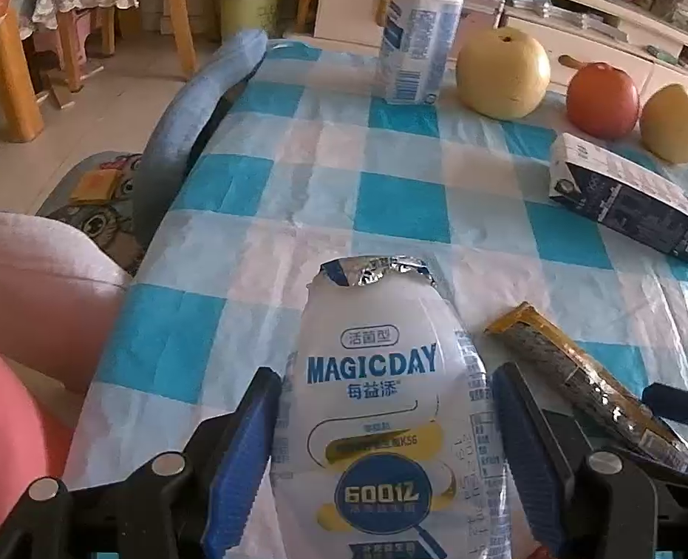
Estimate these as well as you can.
<question>how far away is the counter seen at x=394, y=191 from the camera in this shot
Options: 11 inches | 16 inches | 7 inches | 5 inches</question>
<answer>11 inches</answer>
<question>How far does the camera sit from the point at x=81, y=439?
Options: 3 inches | 6 inches | 13 inches</question>
<answer>6 inches</answer>
<question>nearer the camera? the yogurt bottle seen at x=390, y=435 or the point at x=45, y=282
Options: the yogurt bottle seen at x=390, y=435 | the point at x=45, y=282</question>
<answer>the yogurt bottle seen at x=390, y=435</answer>
<question>Compute the norm of the vector from the yogurt bottle seen at x=390, y=435 to the point at x=45, y=282.
Options: 8 inches | 5 inches</question>
<answer>8 inches</answer>
<question>What's the additional depth of the point at x=629, y=65 compared with the point at x=229, y=489?
Options: 64 inches | 42 inches</question>
<answer>42 inches</answer>
